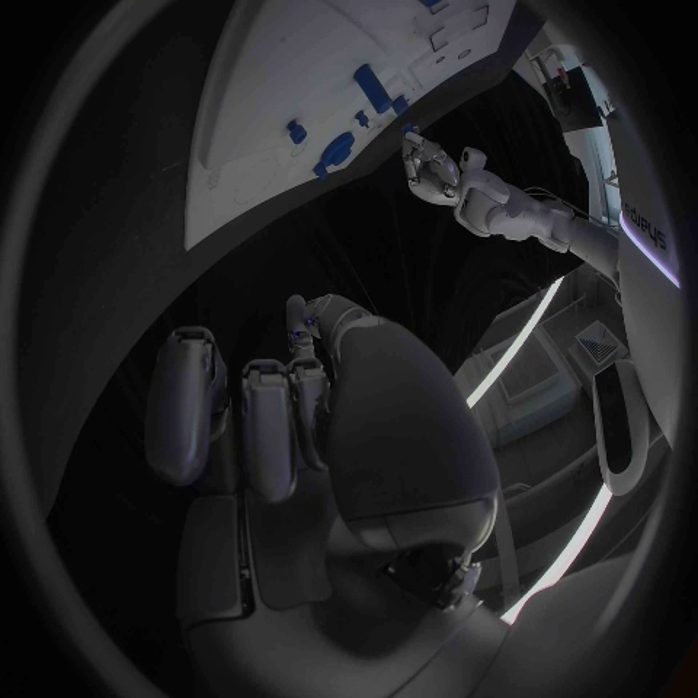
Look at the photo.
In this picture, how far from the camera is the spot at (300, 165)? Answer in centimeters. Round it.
23 centimeters
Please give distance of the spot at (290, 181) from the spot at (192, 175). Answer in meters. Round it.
0.19 meters
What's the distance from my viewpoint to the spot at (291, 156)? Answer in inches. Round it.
8 inches
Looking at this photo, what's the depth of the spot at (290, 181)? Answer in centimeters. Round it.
25 centimeters
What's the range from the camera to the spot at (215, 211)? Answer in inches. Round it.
6 inches
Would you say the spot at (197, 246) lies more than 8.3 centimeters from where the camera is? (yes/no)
yes
